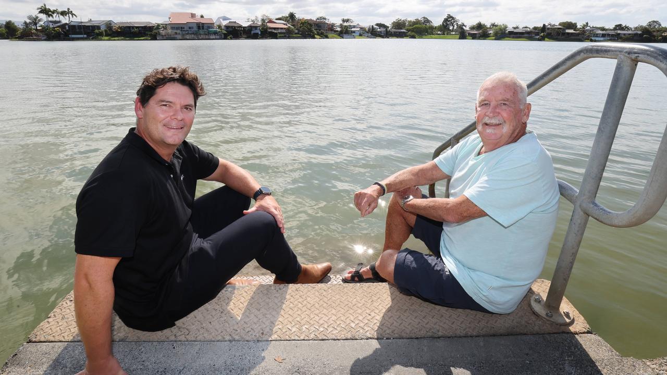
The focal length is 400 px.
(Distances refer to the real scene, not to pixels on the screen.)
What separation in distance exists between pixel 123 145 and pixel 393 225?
203 centimetres

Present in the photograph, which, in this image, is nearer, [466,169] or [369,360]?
[369,360]

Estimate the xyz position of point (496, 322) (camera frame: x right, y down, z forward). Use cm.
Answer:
(99, 82, 243)

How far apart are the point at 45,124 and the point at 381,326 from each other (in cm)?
1186

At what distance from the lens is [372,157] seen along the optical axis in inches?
338

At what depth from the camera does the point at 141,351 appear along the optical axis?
2197mm

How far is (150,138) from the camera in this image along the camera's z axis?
2.32 m

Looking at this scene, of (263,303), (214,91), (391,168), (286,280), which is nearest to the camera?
(263,303)

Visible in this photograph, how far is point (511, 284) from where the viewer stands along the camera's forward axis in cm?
237

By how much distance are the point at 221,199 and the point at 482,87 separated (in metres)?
2.13

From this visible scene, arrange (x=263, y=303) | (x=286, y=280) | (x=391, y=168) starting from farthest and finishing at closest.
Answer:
(x=391, y=168), (x=286, y=280), (x=263, y=303)

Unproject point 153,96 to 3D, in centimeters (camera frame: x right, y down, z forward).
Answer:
(-105, -53, 234)

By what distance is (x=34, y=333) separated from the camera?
2305mm

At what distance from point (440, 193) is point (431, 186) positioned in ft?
10.5

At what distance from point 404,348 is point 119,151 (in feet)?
6.05

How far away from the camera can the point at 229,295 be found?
8.80 ft

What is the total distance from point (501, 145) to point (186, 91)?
2.01 meters

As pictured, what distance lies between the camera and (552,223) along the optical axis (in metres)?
2.39

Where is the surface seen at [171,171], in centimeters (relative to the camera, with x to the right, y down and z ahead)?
(-96, -10, 239)

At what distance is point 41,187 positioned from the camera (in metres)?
6.41

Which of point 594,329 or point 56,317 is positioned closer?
point 56,317

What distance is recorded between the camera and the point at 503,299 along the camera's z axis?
2.38 meters

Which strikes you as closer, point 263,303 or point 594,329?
point 263,303
